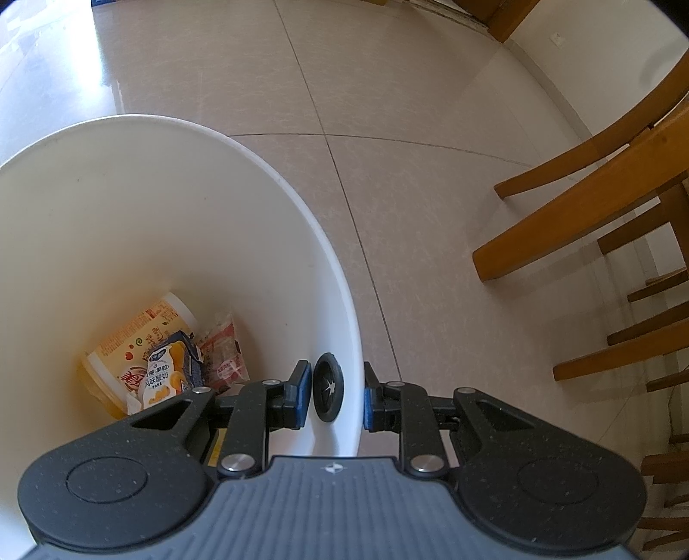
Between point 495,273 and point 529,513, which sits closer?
point 529,513

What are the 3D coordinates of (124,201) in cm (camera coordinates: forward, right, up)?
(17.0, -13.4, 6.2)

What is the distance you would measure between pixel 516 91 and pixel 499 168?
2.398 feet

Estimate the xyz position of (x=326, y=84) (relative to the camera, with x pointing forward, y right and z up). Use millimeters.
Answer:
(601, -18, 471)

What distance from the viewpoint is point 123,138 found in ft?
0.46

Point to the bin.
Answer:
[339, 301]

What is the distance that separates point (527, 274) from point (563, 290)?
157 millimetres

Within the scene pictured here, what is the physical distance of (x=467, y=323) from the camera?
51.6cm

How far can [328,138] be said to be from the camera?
0.55 meters

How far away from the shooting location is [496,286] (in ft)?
1.86

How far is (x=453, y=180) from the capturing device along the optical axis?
626 mm

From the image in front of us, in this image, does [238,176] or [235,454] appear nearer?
[235,454]

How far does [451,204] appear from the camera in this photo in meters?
0.60

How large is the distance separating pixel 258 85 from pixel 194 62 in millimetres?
166

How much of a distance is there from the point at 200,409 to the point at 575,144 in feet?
5.78

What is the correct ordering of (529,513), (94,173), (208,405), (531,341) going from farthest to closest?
1. (531,341)
2. (94,173)
3. (208,405)
4. (529,513)

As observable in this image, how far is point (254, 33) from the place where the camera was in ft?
1.97

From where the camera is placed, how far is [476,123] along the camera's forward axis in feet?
2.48
